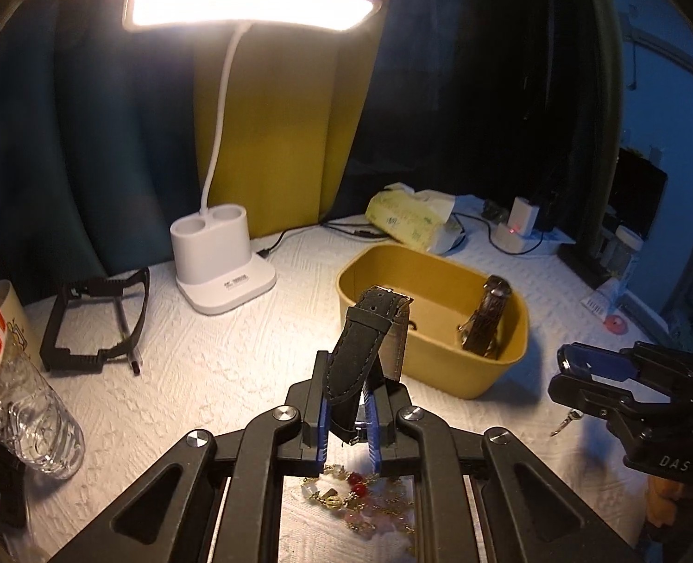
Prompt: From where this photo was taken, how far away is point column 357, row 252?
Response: 38.6 cm

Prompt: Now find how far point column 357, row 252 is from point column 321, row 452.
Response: 32.9 cm

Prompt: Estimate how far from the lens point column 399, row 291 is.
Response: 30.9 cm

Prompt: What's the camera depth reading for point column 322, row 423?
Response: 7.7 cm

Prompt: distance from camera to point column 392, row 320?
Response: 10.0 cm

